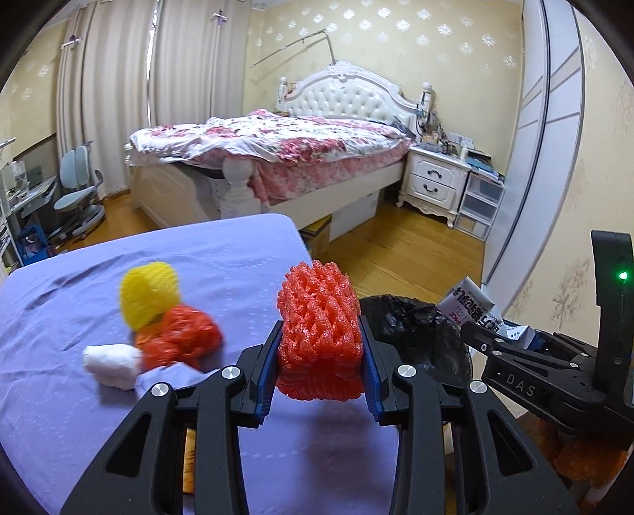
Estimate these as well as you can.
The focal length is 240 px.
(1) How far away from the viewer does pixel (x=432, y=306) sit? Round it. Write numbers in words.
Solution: forty-one centimetres
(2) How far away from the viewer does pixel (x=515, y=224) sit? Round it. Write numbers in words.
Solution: ninety-seven centimetres
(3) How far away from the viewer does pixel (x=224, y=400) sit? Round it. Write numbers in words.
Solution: six centimetres
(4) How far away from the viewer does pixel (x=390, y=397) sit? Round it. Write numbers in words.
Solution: seven centimetres
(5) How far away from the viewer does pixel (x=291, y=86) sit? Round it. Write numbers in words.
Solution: two hundred forty-four centimetres
